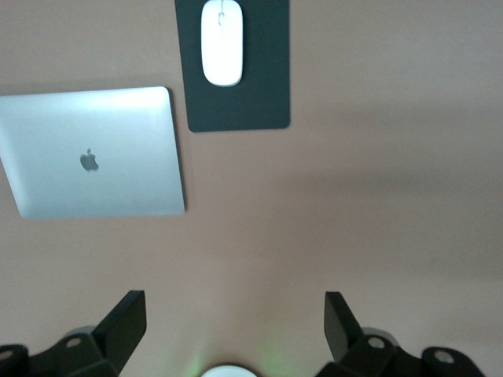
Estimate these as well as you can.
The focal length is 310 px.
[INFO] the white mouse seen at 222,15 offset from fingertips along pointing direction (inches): 11.1
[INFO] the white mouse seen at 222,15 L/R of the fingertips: left
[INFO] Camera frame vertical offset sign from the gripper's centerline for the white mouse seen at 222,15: up
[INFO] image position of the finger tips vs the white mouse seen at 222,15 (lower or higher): lower
